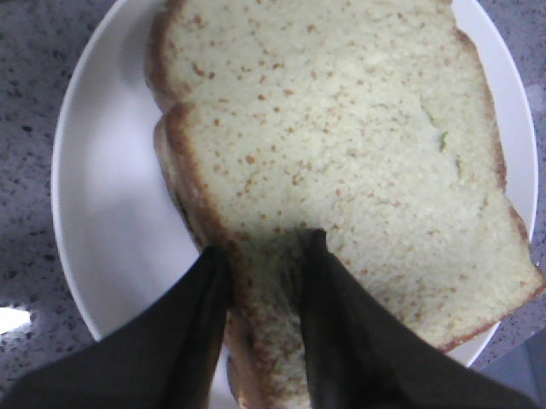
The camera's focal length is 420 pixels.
Farther one, the surface at 438,388 or the surface at 386,259?
(a) the surface at 438,388
(b) the surface at 386,259
Answer: b
distance camera the surface at 78,254
(a) 5.4 cm
(b) 12.1 cm
(c) 8.0 cm
(d) 18.2 cm
Answer: b
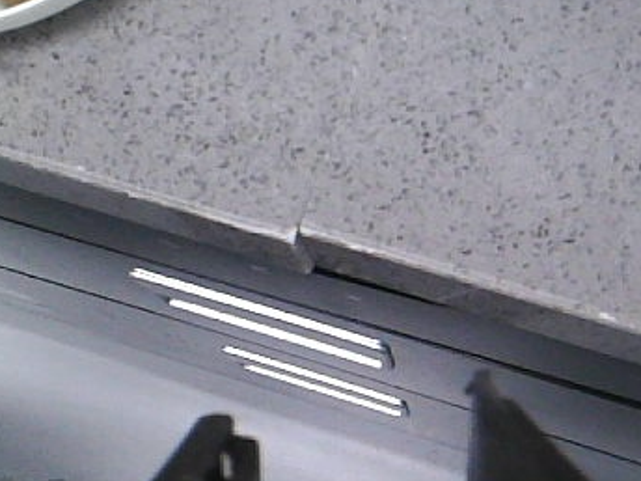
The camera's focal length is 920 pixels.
distance camera the surface at 485,206
(a) 57.7 cm
(b) 27.9 cm
Answer: b
